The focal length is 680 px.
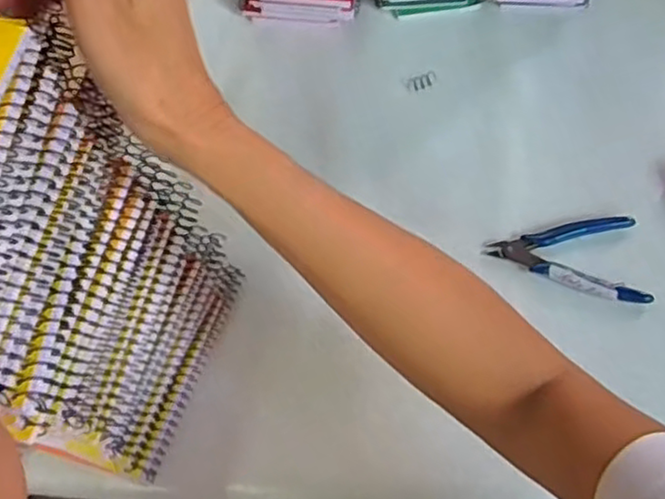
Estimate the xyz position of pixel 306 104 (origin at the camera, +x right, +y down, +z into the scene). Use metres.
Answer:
(-0.023, -0.130, 0.598)

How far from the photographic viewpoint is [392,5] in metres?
0.624

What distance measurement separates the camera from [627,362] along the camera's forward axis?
0.494 m

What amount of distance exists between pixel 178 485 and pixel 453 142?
342 mm

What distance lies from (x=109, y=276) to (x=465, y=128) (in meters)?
0.342

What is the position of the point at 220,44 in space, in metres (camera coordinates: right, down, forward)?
(-0.102, -0.190, 0.621)

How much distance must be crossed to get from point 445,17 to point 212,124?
406 millimetres

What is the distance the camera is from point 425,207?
0.561m

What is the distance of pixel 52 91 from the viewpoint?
0.926 ft

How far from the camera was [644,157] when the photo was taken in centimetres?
56.8

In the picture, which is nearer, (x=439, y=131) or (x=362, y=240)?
(x=362, y=240)

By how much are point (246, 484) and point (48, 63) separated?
0.308 metres

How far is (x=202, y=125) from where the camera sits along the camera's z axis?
28.9 centimetres

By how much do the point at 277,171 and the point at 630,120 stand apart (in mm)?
407

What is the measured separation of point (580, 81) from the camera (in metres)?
0.594

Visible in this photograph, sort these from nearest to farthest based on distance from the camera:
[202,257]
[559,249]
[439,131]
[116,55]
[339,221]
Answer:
[116,55], [339,221], [202,257], [559,249], [439,131]

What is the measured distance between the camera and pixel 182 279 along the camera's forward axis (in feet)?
1.488

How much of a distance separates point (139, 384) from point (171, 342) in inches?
1.48

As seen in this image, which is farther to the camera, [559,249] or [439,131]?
[439,131]

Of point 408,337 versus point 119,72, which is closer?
point 119,72

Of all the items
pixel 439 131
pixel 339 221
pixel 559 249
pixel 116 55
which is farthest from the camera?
pixel 439 131

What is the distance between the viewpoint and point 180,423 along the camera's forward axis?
0.478 m

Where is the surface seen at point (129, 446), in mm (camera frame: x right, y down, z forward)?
(-124, 120, 436)
